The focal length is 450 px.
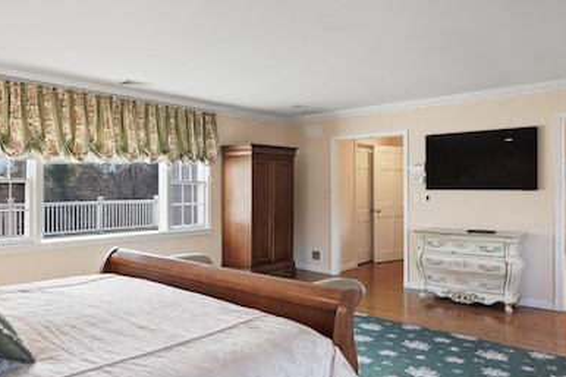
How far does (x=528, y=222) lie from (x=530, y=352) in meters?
1.95

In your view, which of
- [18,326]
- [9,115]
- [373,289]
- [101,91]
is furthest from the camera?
[373,289]

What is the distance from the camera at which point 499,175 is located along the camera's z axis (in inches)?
212

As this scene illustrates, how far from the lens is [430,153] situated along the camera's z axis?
5.85 metres

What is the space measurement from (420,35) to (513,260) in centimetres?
278

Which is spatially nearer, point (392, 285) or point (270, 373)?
point (270, 373)

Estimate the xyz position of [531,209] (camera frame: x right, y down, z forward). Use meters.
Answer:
(2.75, 0.23, 5.22)

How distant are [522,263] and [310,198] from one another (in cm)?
308

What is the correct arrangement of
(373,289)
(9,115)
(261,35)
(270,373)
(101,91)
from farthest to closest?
1. (373,289)
2. (101,91)
3. (9,115)
4. (261,35)
5. (270,373)

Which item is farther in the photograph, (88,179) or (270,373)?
(88,179)

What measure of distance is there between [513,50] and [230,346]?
3.49m

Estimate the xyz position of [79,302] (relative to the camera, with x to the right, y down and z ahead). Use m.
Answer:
(-1.06, 0.60, 2.28)

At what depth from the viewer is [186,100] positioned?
219 inches

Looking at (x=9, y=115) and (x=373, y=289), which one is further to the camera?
(x=373, y=289)

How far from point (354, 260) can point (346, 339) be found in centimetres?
557

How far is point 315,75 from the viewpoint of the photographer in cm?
453

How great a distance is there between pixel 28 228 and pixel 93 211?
78cm

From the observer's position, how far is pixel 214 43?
346 centimetres

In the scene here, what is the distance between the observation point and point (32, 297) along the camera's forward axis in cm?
239

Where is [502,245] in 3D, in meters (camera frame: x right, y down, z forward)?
(2.32, 0.61, 4.97)

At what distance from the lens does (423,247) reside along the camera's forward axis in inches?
216

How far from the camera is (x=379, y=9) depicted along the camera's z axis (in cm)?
291

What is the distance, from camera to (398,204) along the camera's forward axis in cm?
843
